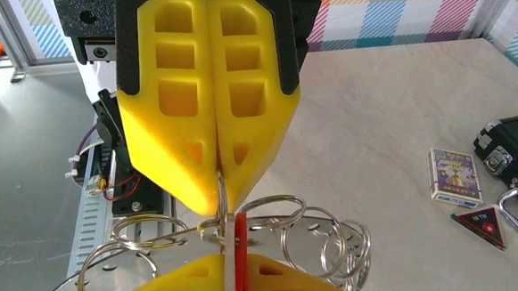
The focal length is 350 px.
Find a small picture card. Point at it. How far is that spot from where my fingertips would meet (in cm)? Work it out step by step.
Where the fingertips would meet: at (234, 276), depth ≈ 9.3 cm
Small picture card: at (454, 173), depth ≈ 50.3 cm
Forward = object depth - fingertip depth = 50.3 - 9.3 = 41.0 cm
Right of the fingertips ≈ 32.5 cm
Down from the fingertips ≈ 0.8 cm
Total distance = √(forward² + right² + down²) = √(41.0² + 32.5² + 0.8²) = 52.3 cm
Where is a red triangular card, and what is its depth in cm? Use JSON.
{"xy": [483, 222], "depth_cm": 46.1}
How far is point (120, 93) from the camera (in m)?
0.090
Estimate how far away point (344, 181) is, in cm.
51.9
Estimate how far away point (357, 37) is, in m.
0.808
